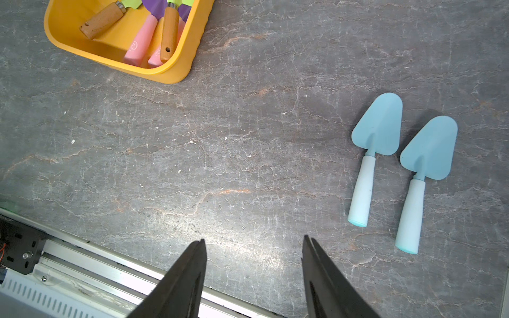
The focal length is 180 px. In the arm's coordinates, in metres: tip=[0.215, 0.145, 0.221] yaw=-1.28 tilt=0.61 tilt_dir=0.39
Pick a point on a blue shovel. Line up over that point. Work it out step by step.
Blue shovel: pixel (426, 156)
Going straight down, the gripper lands at: (260, 205)
Gap right in the picture ≈ 0.264 m
Gap up in the picture ≈ 0.076 m
Picture right, in the arm's axes = (cos(yaw), sin(yaw)) = (cos(-1.28), sin(-1.28)) = (0.287, -0.958)
Picture up, in the arm's axes = (-sin(yaw), cos(yaw)) = (0.958, 0.287)
Move = gap right × picture right + gap up × picture up = 0.264 × (0.287, -0.958) + 0.076 × (0.958, 0.287) = (0.149, -0.231) m
New position = tip + move = (0.215, 0.145) + (0.149, -0.231) = (0.364, -0.086) m
Distance to move = √(0.149² + (-0.231)²) = 0.275 m
Already lined up (within 0.02 m)? 0.275 ≥ 0.02, so no
